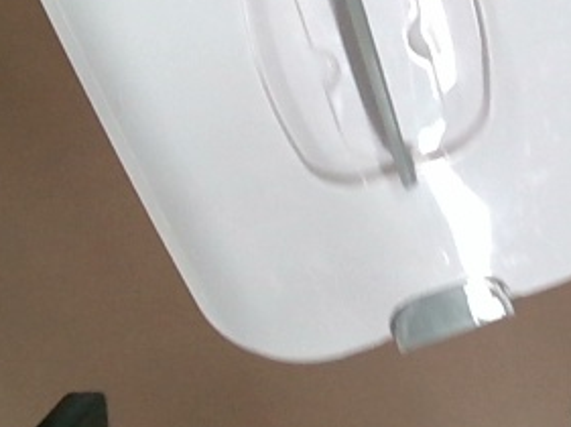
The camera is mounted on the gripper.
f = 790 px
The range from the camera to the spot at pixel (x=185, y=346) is 60 centimetres.
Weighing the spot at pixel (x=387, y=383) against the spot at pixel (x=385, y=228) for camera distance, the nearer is the spot at pixel (x=385, y=228).
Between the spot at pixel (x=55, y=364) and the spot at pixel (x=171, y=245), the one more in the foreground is the spot at pixel (x=171, y=245).
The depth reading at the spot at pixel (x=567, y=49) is 33 centimetres.
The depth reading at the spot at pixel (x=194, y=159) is 35 centimetres.
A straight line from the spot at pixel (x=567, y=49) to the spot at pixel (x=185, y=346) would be 37 centimetres long.
